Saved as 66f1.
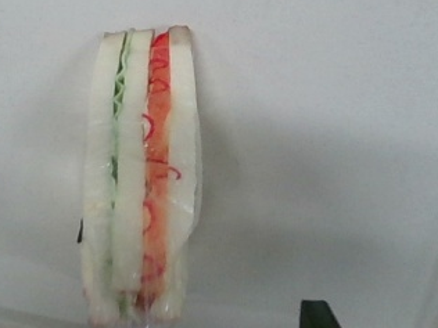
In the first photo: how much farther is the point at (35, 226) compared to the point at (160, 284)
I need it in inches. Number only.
3.5
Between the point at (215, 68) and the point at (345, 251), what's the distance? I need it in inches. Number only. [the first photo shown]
5.2
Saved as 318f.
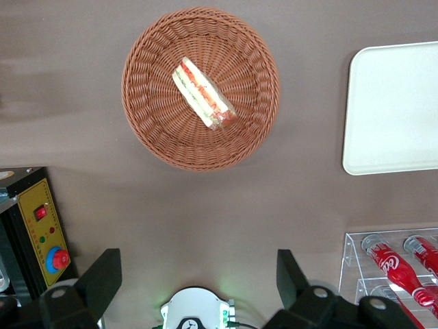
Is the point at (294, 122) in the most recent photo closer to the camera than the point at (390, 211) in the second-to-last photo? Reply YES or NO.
NO.
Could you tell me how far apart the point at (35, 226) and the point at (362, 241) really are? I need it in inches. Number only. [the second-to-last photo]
7.5
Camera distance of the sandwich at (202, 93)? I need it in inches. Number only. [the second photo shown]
17.6
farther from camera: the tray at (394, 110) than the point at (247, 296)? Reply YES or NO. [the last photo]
NO.
